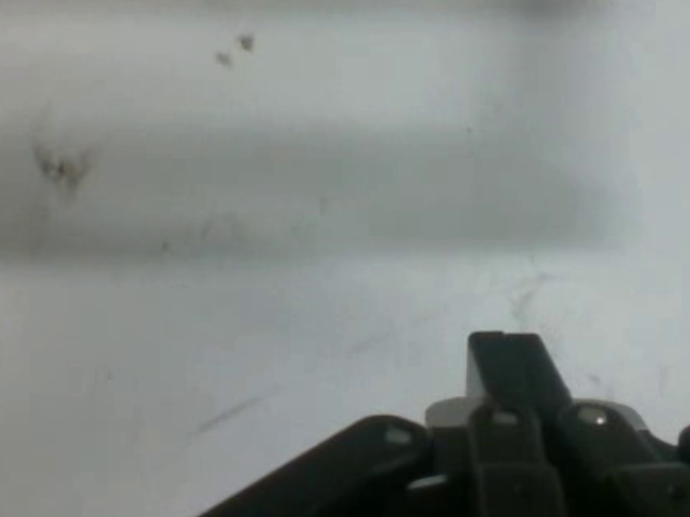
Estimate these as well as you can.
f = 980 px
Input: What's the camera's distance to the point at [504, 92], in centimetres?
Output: ~36.9cm.
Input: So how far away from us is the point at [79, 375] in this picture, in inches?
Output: ~12.1in.
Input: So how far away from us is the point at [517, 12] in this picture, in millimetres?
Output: ~384mm.
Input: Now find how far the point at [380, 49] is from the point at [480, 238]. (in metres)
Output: ~0.084m.
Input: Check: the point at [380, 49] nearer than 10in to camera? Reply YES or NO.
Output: NO.
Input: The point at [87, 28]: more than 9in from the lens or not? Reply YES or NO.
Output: YES.
